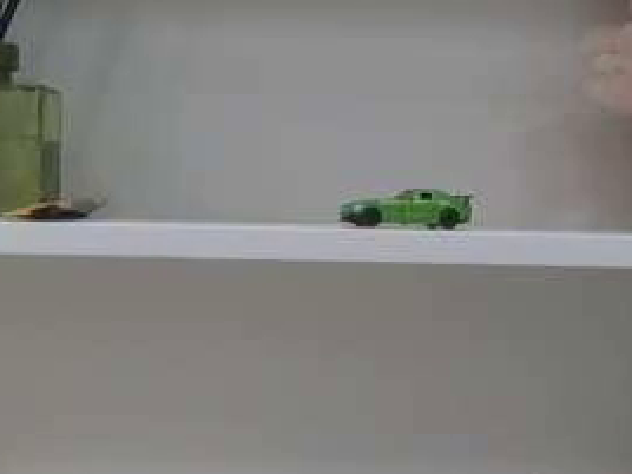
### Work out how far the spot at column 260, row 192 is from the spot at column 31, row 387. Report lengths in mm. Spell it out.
two hundred forty-six millimetres

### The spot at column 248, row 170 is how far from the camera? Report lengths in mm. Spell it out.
seven hundred fifty-three millimetres

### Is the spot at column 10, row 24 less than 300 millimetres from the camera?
no

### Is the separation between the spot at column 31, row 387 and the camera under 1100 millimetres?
yes

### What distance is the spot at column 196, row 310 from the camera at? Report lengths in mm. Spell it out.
seven hundred fifty-three millimetres

